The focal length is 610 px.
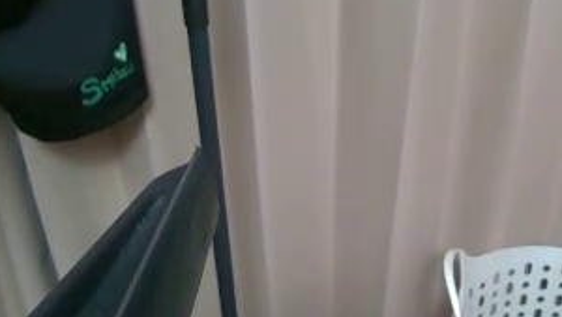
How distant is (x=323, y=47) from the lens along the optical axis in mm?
957

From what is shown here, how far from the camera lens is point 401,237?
101.2 centimetres

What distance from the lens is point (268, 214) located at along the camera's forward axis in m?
1.031

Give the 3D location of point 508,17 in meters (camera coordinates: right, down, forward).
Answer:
(0.320, -0.200, 0.838)

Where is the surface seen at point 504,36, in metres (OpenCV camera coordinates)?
(0.321, -0.176, 0.853)

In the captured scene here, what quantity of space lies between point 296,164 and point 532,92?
1.281 ft

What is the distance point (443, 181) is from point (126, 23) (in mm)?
525

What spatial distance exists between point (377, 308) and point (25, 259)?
61.7cm

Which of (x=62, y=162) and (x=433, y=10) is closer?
(x=433, y=10)

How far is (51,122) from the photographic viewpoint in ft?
2.869

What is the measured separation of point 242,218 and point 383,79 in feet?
1.194

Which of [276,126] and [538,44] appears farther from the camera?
[276,126]

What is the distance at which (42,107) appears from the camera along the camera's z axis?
0.854m

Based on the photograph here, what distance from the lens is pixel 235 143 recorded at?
3.388 ft

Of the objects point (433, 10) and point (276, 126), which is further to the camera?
point (276, 126)

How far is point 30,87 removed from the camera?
32.72 inches

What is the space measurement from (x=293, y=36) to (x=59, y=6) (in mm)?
304

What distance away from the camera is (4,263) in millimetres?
1171

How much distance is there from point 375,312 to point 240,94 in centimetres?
46.4

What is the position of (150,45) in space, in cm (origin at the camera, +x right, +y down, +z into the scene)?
(-18.5, -16.4, 96.7)

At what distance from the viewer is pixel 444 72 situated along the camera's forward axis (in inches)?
34.86
